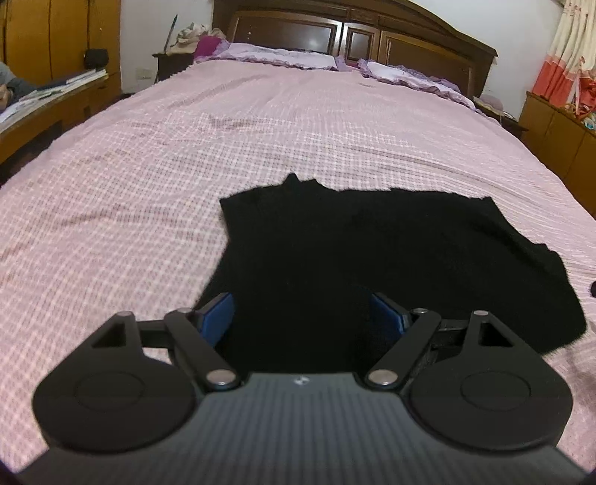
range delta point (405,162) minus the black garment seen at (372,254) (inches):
6.7
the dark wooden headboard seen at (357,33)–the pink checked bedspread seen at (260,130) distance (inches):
64.1
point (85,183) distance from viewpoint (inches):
11.8
